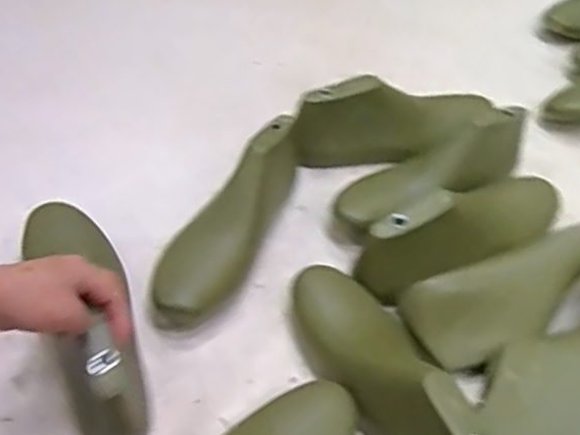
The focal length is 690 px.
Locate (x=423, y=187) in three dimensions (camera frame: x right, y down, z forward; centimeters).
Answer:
(14.1, -3.2, 74.1)

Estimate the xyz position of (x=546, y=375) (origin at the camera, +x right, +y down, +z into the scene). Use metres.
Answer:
(0.205, 0.126, 0.563)

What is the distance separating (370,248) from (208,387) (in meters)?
0.190

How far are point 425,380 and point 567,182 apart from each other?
0.427 m

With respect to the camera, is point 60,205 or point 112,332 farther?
point 60,205

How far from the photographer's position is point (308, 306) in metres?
0.603

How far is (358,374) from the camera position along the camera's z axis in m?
0.539

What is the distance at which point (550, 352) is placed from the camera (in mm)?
583

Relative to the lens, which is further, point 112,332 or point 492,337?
point 492,337

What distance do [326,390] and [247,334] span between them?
108mm

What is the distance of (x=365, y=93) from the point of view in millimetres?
772

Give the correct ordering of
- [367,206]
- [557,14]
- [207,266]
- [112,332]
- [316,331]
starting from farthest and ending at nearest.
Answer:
[557,14], [367,206], [207,266], [316,331], [112,332]

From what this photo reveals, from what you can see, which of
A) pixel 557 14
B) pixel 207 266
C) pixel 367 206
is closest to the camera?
pixel 207 266

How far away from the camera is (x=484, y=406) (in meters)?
0.557

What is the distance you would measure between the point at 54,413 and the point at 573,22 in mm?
907

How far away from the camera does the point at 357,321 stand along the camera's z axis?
1.840 feet

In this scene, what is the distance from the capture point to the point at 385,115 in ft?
2.576

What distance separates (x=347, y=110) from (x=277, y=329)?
27.1 centimetres

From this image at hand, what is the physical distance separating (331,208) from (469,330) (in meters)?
0.200

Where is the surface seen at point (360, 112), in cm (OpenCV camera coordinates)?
(7.9, -11.7, 78.1)

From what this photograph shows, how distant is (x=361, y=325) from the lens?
0.558 m

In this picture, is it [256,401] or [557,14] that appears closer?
[256,401]

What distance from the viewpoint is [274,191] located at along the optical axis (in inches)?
27.70
